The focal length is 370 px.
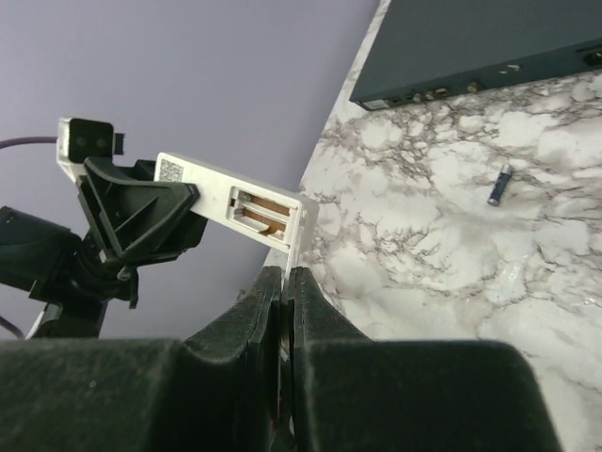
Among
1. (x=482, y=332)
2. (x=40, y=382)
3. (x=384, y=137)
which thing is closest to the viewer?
(x=40, y=382)

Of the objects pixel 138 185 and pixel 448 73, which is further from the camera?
pixel 448 73

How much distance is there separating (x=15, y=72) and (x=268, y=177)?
0.463 meters

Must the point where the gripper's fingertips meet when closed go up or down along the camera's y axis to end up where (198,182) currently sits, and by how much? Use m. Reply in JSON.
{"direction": "up", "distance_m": 0.053}

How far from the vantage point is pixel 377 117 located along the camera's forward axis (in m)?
0.617

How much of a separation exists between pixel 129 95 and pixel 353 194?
440 millimetres

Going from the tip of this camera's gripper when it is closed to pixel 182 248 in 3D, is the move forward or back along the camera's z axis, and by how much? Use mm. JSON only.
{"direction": "forward", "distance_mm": 173}

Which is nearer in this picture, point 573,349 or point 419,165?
point 573,349

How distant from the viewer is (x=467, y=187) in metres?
0.409

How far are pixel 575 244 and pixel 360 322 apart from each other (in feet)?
0.840

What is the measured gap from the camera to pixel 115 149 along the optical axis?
0.364 m

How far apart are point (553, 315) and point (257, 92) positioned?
645mm

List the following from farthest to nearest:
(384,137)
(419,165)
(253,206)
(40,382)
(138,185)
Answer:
1. (384,137)
2. (419,165)
3. (138,185)
4. (253,206)
5. (40,382)

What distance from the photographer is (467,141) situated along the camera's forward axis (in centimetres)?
43.3

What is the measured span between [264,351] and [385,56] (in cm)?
59.7

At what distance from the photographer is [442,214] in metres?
0.426

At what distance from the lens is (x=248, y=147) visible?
30.21 inches

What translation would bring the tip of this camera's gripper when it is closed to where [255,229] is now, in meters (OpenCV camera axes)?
(-0.025, -0.019, 0.092)

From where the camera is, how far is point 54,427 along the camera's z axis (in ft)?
0.098

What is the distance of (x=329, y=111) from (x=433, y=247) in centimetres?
49.6

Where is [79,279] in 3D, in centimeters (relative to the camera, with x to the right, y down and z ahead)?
(-21.6, 4.9, 35.3)

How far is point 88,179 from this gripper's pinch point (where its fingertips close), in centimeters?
24.5

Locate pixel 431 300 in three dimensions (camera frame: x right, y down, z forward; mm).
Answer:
(138, 78, 397)

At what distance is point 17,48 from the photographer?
58.2cm

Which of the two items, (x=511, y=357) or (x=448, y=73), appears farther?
(x=448, y=73)

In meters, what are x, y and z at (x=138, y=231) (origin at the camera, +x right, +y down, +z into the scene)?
(-0.132, 0.003, 0.294)

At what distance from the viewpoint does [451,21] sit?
46.7cm
